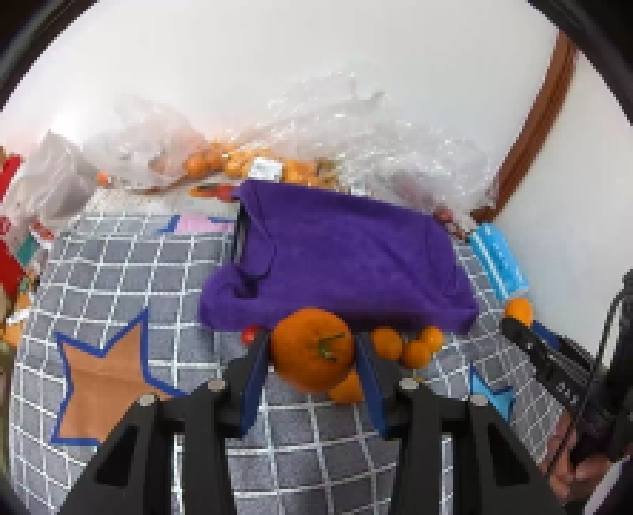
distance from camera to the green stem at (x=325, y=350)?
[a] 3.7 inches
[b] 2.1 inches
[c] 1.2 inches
[a] 3.7 inches
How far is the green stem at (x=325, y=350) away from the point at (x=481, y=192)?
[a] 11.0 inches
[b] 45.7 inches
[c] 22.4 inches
[c] 22.4 inches
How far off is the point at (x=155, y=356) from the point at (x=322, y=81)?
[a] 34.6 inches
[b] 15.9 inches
[b] 15.9 inches
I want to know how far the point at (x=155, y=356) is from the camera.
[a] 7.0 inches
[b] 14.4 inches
[a] 7.0 inches
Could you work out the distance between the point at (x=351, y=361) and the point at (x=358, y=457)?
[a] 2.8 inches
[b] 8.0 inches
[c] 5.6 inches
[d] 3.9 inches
[c] 5.6 inches
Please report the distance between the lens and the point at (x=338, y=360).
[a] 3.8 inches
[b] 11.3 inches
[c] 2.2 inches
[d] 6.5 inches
[a] 3.8 inches
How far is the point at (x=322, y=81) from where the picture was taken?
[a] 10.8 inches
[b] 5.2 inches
[a] 10.8 inches
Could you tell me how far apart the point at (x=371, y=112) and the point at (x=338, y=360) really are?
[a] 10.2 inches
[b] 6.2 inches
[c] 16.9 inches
[c] 16.9 inches
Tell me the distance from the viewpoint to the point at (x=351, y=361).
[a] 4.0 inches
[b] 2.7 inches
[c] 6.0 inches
[a] 4.0 inches
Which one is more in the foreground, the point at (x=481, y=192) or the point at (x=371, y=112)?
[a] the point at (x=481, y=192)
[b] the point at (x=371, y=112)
[b] the point at (x=371, y=112)
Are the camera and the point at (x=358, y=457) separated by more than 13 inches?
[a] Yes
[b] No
[b] No
